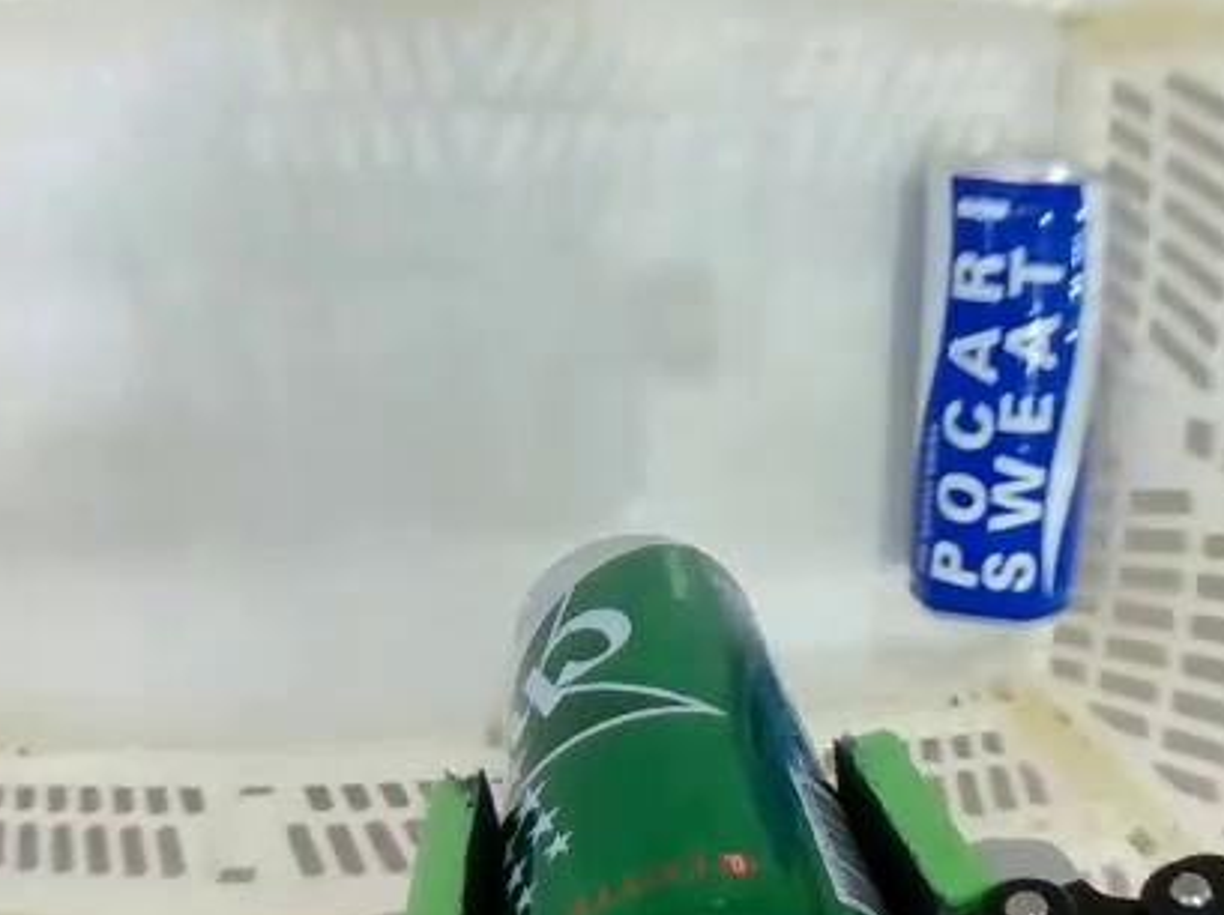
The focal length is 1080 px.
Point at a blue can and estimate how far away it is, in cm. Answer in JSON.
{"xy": [998, 399], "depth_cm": 28.7}
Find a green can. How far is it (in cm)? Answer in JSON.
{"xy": [668, 775], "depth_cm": 12.3}
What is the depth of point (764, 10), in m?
0.290
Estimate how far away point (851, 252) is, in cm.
31.4
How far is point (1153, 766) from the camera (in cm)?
27.8
